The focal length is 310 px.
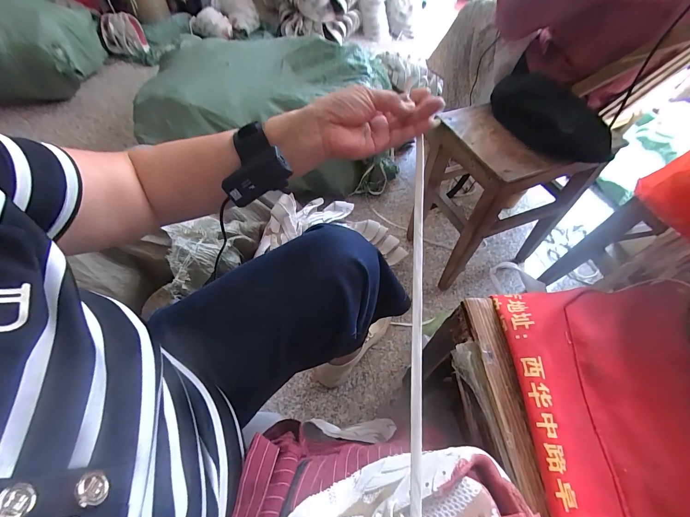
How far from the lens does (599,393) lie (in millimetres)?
317

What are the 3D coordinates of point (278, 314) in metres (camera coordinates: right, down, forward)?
(-0.087, 0.074, 0.415)

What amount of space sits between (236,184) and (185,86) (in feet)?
3.553

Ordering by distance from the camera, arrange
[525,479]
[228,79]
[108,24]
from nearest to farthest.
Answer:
1. [525,479]
2. [228,79]
3. [108,24]

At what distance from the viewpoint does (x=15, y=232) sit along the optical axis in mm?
186

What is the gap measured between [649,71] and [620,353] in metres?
0.706

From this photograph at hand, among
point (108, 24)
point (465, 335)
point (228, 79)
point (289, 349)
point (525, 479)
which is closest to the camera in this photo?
point (525, 479)

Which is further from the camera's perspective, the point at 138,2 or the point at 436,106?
the point at 138,2

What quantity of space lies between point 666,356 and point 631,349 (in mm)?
31

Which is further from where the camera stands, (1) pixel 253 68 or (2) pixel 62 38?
(2) pixel 62 38

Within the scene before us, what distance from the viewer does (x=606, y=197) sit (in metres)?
1.138

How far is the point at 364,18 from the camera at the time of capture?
184.6cm

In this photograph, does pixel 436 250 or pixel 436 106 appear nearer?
pixel 436 106

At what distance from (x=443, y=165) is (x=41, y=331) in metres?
0.782

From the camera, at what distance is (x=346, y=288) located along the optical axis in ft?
1.300

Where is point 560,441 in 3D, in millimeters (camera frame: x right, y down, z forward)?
(197, 168, 287)

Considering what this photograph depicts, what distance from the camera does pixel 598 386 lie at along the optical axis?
321mm

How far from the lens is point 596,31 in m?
0.679

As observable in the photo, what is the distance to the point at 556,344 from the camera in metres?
0.338

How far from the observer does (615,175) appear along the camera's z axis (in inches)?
55.09

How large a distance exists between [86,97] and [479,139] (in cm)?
163.5

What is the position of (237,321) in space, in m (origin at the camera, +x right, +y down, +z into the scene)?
(-0.144, 0.084, 0.420)

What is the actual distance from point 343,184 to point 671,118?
58.29 inches
